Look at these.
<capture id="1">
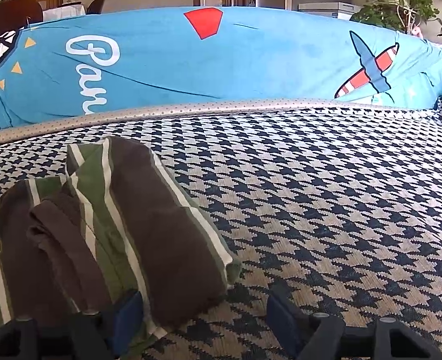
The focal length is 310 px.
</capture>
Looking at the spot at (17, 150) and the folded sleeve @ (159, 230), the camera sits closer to the folded sleeve @ (159, 230).
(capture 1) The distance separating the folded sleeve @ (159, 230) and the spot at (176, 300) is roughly four centimetres.
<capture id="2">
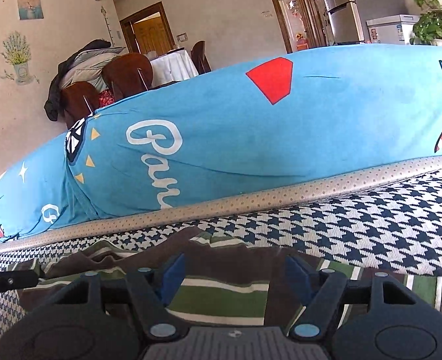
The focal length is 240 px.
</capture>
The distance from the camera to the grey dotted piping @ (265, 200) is twenty-nine centimetres.
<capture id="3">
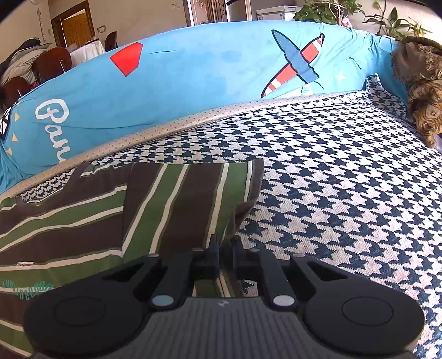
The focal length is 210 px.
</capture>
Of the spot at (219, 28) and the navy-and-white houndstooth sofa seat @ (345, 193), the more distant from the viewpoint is the spot at (219, 28).
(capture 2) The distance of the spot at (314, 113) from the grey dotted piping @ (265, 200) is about twelve centimetres.
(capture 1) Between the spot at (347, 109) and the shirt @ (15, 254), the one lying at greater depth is the spot at (347, 109).
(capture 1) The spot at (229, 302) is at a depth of sixteen centimetres.
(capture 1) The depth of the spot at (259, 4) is two hundred forty-two centimetres.
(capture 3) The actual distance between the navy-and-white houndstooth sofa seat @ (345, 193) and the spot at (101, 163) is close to thirty-five centimetres.
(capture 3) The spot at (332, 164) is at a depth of twenty-two centimetres.
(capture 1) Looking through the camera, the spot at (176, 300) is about fourteen centimetres away.
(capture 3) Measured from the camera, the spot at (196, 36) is twenty-eight centimetres away.
